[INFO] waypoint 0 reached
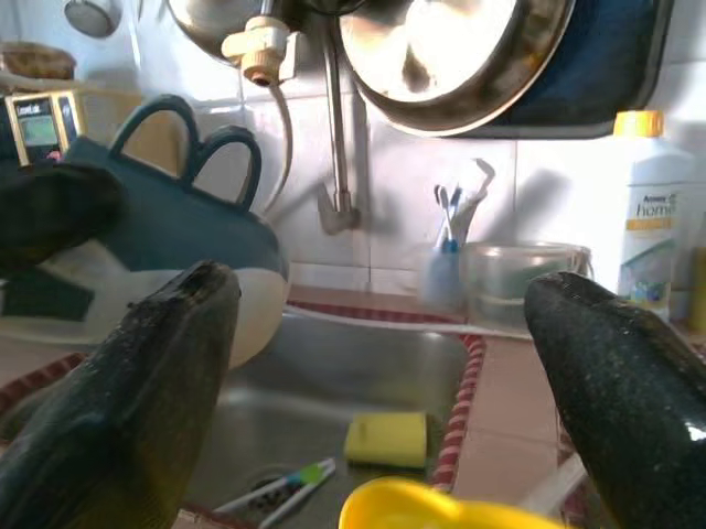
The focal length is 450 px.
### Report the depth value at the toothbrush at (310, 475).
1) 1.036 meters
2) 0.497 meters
2) 0.497 meters

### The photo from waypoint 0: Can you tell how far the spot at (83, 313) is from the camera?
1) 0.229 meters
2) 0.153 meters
2) 0.153 meters

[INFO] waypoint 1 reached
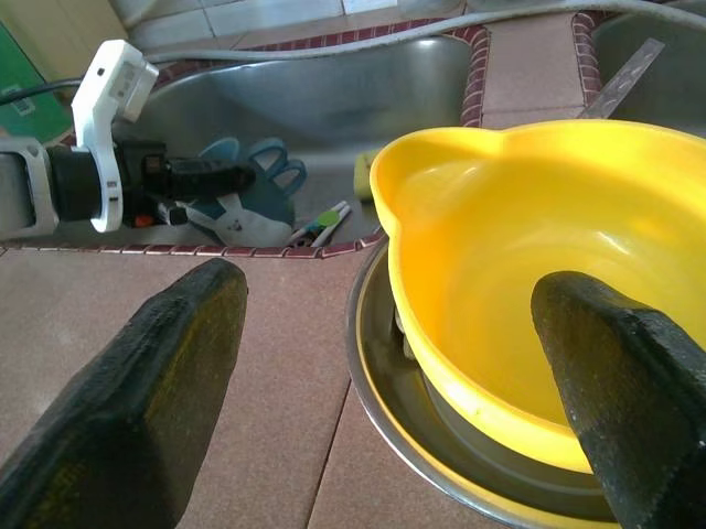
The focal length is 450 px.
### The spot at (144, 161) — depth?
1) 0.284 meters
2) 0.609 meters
1) 0.284 meters

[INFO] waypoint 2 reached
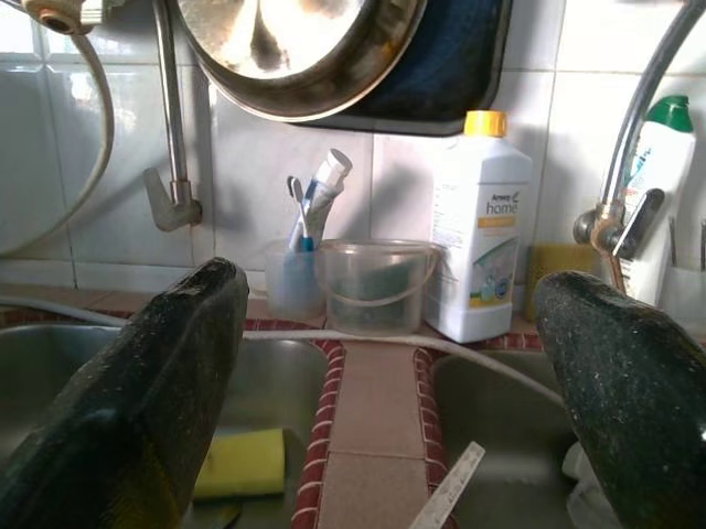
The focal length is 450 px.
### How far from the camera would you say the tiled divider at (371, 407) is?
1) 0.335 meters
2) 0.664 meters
1) 0.335 meters

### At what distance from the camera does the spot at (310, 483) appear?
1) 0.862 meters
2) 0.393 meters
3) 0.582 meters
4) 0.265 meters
4) 0.265 meters

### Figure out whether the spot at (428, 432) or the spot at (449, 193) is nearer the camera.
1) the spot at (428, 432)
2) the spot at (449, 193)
1) the spot at (428, 432)

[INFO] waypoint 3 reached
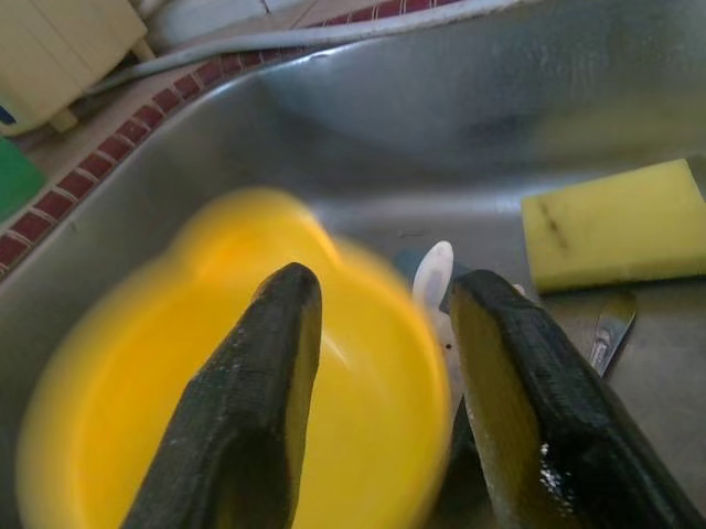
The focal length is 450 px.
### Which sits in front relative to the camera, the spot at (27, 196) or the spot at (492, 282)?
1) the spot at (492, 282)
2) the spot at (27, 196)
1) the spot at (492, 282)

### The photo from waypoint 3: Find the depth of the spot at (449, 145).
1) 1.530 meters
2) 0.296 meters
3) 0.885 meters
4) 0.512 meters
2) 0.296 meters

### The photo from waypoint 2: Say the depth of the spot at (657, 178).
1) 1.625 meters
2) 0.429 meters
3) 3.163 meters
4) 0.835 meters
2) 0.429 meters

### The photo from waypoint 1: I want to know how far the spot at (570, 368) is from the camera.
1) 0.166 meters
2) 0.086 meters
2) 0.086 meters

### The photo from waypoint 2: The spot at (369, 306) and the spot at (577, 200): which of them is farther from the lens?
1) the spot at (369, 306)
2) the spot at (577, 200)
2) the spot at (577, 200)

